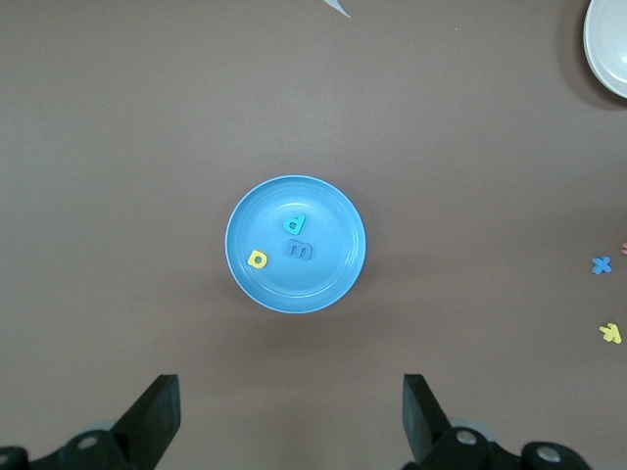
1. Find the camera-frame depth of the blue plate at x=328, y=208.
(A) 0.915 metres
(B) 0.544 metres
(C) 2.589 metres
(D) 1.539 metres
B
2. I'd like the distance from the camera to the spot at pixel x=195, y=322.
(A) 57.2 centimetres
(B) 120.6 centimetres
A
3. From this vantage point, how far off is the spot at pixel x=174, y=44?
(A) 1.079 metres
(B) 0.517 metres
B
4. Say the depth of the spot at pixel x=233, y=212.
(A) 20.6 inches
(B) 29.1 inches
A
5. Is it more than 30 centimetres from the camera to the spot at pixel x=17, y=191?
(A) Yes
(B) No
A
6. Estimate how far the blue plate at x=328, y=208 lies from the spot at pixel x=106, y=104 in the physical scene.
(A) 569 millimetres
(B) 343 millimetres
B
